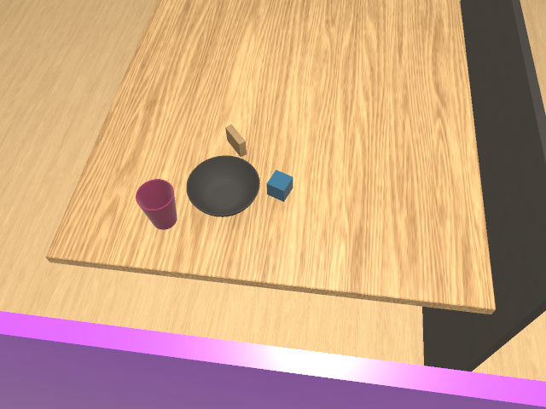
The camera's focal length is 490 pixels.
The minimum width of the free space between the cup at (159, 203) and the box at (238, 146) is 20.3 cm.
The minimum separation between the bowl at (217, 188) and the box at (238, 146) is 3.8 cm.
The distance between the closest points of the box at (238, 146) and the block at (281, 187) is 10.8 cm.
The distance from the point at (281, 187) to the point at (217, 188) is 15.7 cm.
